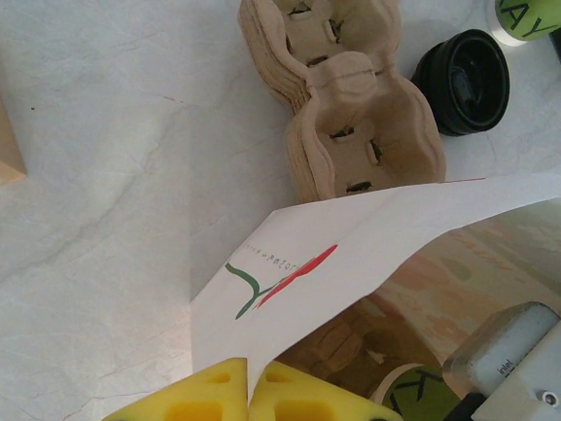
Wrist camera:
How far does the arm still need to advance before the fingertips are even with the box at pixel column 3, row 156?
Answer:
I'd say 19.8 cm.
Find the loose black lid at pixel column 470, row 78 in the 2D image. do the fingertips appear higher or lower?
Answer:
The fingertips are lower in the 2D image.
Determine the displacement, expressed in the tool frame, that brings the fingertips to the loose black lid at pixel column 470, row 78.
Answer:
The hand-frame displacement from the fingertips to the loose black lid at pixel column 470, row 78 is 21.5 cm to the right, 4.8 cm up and 32.1 cm forward.
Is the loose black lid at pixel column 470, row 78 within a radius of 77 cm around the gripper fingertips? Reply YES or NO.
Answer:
YES
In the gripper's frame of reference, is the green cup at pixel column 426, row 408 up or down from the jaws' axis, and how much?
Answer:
For the arm to point straight at the green cup at pixel column 426, row 408, its up/down shift in the gripper frame is 11.4 cm down.
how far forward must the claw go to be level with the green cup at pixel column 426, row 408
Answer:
8.4 cm forward.
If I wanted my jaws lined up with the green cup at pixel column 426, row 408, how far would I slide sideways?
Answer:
10.5 cm to the right.
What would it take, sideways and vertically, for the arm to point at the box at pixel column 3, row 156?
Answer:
Move 17.1 cm to the left and 0.5 cm up.
